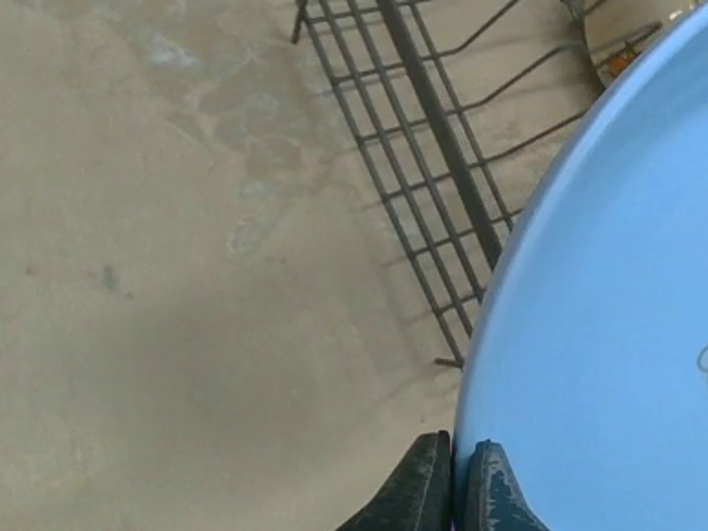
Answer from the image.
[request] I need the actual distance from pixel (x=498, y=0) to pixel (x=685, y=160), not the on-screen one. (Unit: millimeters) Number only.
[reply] 338
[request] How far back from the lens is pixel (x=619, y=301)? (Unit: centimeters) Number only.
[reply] 16.3
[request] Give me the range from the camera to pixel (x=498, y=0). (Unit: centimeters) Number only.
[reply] 46.8
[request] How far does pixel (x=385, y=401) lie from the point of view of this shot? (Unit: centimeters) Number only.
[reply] 38.4
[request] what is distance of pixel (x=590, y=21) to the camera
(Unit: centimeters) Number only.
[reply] 45.6
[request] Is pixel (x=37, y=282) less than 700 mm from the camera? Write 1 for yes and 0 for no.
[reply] 1
